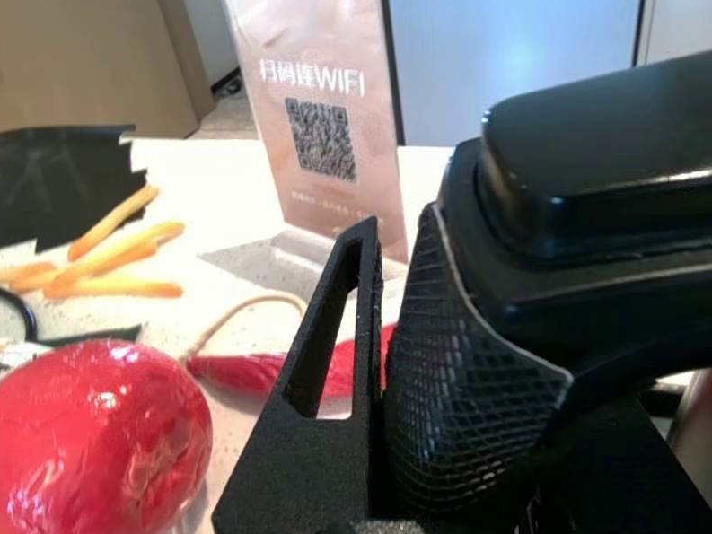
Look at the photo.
estimated depth of point 274,91 (metres) ... 0.32
measured depth of the WiFi sign at 319,118 (metres) ... 0.31
depth reading for point 398,13 (metres) ... 1.56
